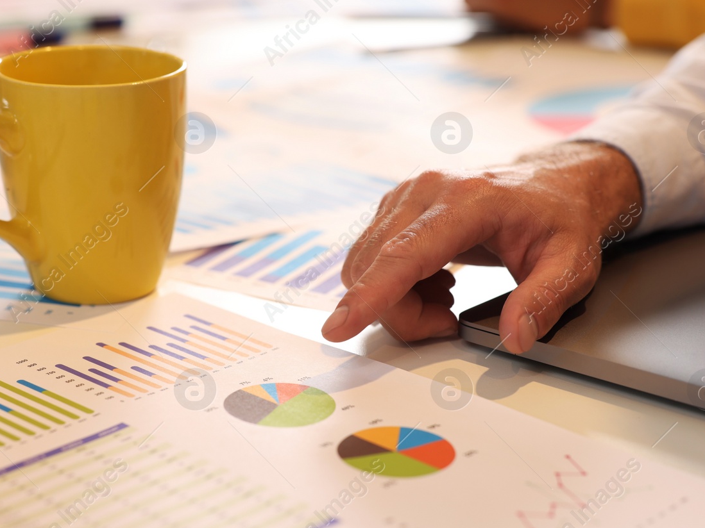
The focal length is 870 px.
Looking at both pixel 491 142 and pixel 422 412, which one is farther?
pixel 491 142

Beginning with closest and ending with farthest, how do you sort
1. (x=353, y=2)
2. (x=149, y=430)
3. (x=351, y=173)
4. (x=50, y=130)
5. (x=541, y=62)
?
(x=149, y=430), (x=50, y=130), (x=351, y=173), (x=541, y=62), (x=353, y=2)

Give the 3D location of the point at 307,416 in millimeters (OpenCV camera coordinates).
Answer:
(-24, 81, 465)

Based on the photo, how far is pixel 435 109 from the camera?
101 cm

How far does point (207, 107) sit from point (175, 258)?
0.41 m

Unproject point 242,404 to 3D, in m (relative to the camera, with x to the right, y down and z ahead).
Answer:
(-0.06, 0.08, 0.47)

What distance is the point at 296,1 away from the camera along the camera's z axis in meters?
1.47

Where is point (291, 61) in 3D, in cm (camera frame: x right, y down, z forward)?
(-8, -28, 120)

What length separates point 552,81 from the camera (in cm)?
113

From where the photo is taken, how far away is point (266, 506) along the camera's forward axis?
0.39 m

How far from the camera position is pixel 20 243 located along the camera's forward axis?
57 centimetres

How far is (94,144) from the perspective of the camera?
21.2 inches

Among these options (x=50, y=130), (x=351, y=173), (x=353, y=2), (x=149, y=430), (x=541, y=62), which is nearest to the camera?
(x=149, y=430)

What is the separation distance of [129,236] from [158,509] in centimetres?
23

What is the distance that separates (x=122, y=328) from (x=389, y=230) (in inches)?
7.2

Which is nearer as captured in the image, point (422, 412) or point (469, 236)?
point (422, 412)

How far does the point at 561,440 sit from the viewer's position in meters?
0.45

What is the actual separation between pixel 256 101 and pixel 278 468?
0.70 metres

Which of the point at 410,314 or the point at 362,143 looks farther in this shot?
the point at 362,143

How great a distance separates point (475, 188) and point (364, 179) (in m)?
0.27

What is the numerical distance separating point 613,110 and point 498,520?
482 mm

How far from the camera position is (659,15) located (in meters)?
1.26

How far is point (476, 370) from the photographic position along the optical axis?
523mm
